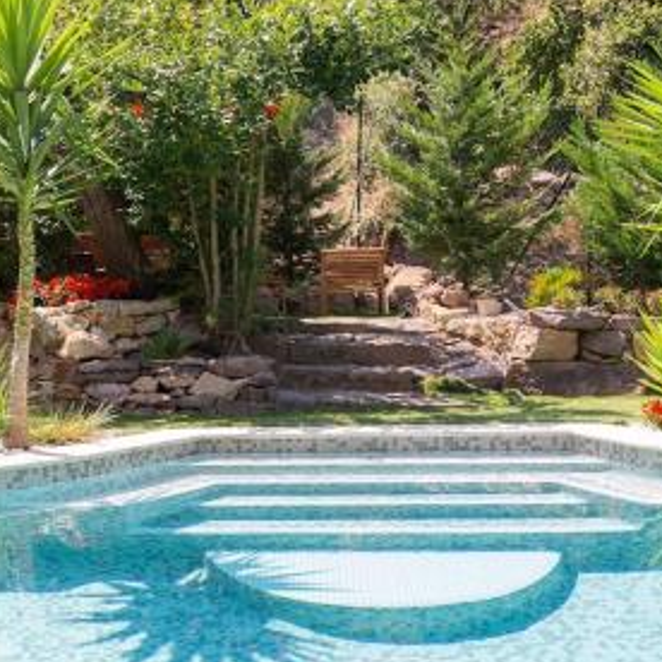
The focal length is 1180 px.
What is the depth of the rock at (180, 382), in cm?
1153.1
